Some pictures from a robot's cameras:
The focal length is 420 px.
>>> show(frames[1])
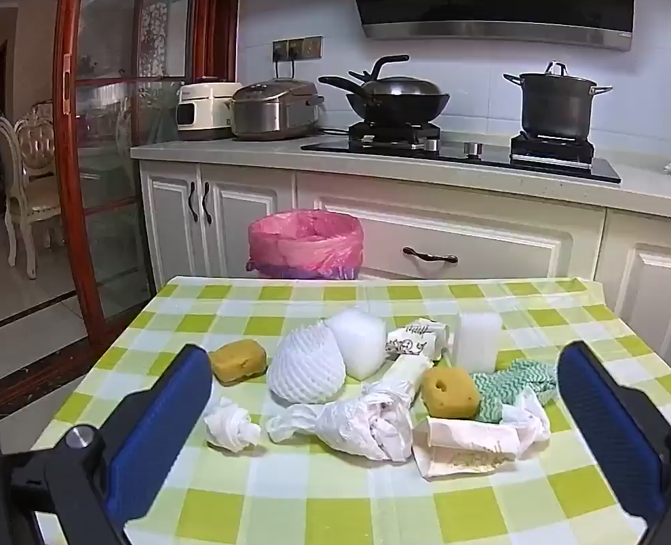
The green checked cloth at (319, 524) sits 31.6cm from the camera.
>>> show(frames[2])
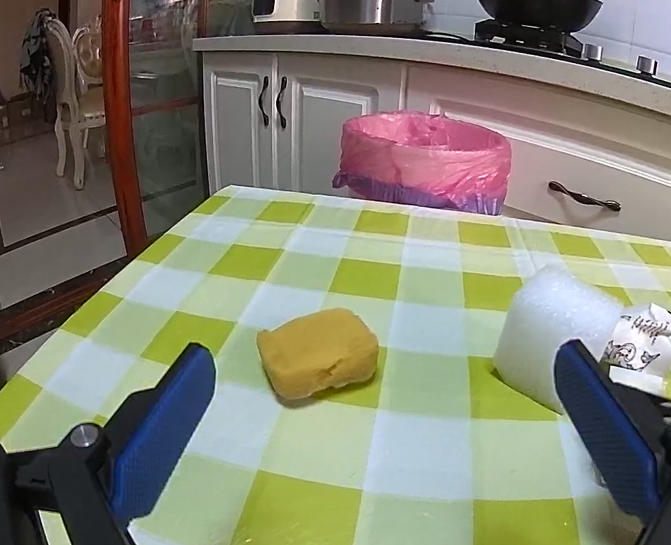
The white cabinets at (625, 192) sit 53.3cm from the camera.
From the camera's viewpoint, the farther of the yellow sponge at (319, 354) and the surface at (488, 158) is the surface at (488, 158).
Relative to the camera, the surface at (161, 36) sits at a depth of 116.9cm.
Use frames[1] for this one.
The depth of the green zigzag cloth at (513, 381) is 42.8cm.
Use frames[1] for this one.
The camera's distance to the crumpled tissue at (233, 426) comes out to 38.6cm.
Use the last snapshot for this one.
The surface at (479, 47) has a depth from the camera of 58.0cm.
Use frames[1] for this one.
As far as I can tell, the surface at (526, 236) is 80.1cm from the camera.
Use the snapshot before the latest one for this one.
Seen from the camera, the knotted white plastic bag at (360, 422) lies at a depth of 36.9cm.
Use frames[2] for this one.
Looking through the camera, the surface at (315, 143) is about 95.9cm away.
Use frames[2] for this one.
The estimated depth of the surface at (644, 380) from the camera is 21.5cm.
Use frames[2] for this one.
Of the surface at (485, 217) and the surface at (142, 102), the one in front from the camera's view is the surface at (485, 217).
